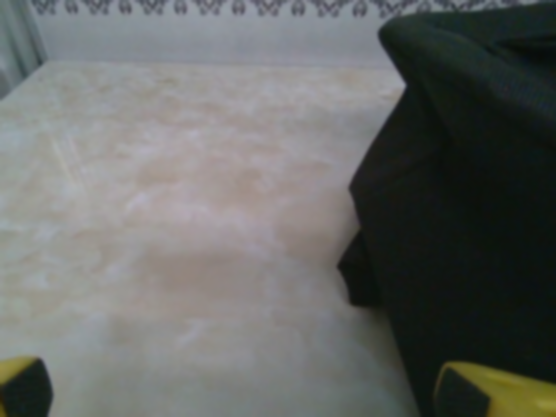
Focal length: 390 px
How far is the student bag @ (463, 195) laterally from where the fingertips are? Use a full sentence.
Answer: Centering the tool tip on the student bag @ (463, 195) calls for a sideways translation of 2.9 in to the right.
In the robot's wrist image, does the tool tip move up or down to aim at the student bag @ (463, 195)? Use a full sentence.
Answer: To be aimed dead at the student bag @ (463, 195), I should move in my camera view up.
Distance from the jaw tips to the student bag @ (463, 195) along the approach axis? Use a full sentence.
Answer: Along the tool axis, the student bag @ (463, 195) sits beyond the tool tip by 2.1 in.
